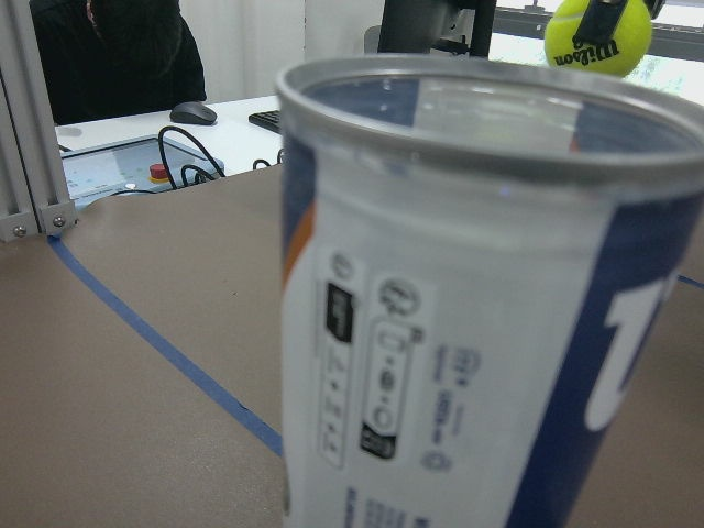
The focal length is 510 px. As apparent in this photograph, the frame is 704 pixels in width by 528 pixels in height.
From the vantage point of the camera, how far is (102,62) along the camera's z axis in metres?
1.237

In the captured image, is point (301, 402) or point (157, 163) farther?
point (157, 163)

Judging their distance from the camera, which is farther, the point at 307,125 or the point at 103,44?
the point at 103,44

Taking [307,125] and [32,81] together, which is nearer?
[307,125]

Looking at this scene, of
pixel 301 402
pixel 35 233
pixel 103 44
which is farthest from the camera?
pixel 103 44

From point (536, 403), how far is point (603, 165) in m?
0.037

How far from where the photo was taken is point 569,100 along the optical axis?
134mm

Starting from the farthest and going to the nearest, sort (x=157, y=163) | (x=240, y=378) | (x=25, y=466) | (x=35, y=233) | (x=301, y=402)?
(x=157, y=163) > (x=35, y=233) > (x=240, y=378) > (x=25, y=466) > (x=301, y=402)

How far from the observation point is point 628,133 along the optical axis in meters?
0.130

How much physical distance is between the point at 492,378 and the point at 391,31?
3.082ft

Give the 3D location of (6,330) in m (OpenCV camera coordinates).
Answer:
(-0.237, 0.044, 0.349)

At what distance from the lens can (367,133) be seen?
0.231 ft

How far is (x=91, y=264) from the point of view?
429 mm

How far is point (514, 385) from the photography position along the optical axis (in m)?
0.078

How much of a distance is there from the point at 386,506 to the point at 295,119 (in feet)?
0.230

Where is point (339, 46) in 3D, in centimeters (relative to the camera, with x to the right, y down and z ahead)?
(-5.9, -101.3, 235.7)

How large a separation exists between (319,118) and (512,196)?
0.030 meters

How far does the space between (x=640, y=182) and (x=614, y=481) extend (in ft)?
0.856

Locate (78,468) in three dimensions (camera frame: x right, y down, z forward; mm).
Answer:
(-140, 104, 261)

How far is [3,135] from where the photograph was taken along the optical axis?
0.408m

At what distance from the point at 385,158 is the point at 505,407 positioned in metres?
0.043

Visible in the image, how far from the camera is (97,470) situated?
26.0 centimetres

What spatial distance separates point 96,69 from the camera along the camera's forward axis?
1.244m
